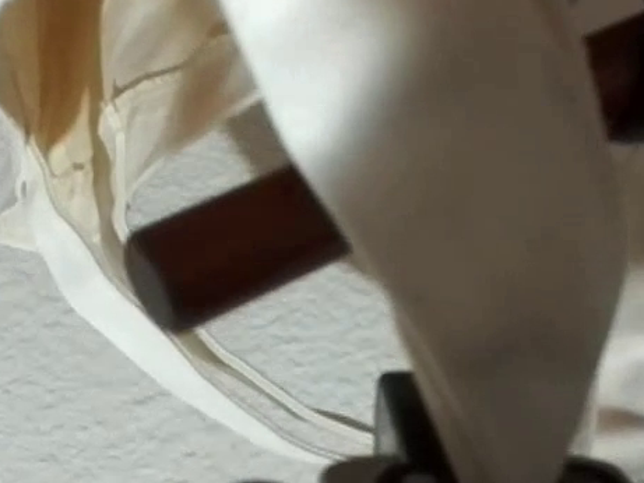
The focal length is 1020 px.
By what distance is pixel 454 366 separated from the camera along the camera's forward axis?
5.80 inches

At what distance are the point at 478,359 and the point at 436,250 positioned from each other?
1.7cm

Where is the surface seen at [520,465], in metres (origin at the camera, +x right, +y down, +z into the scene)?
(0.026, 0.029, 0.133)

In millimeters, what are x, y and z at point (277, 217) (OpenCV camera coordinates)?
(-8, -4, 171)

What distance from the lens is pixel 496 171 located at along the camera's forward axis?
0.526ft

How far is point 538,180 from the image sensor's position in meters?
0.161

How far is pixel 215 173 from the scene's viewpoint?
49.8 cm

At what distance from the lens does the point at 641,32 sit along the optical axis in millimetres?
218

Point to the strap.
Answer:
[432, 88]

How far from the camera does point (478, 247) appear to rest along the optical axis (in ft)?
0.509

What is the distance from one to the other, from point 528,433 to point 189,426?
0.311 m

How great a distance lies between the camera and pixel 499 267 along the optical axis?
0.155m

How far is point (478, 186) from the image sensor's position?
0.159 metres

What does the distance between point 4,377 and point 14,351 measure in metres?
0.014

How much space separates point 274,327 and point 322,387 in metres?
0.038
